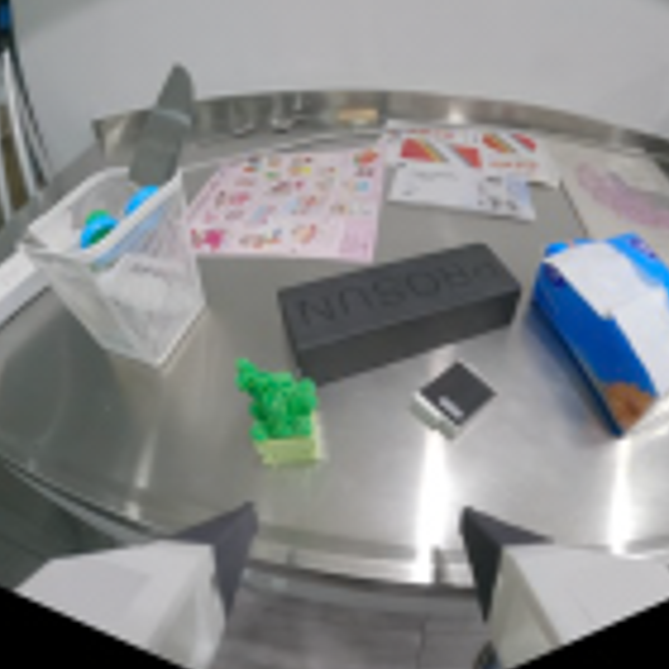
Operator: If I'm looking through this camera, how far away is the spot at column 241, row 346? Tell me briefly.
Robot: Somewhere near 290 mm.
Operator: How far apart, point to point, are the spot at column 523, row 451 and the spot at column 571, row 308? Tell me briefly.
Robot: My estimate is 101 mm.
Operator: I want to know how far the spot at column 599, row 136 is from the camera. Tell me briefly.
Robot: Depth: 499 mm.
Operator: Tell me how far into the scene the spot at column 523, row 451 sits, measured from the camera. Tell me briefly.
Robot: Depth: 221 mm.
Operator: distance between the spot at column 145, row 394 and the spot at column 370, row 551? Tell me briefly.
Robot: Roughly 180 mm in a straight line.
Operator: Would you say the spot at column 145, row 394 is behind the spot at column 370, row 551, depth-wise, from the camera's view? Write 1 for yes and 0 for no.
Robot: 1
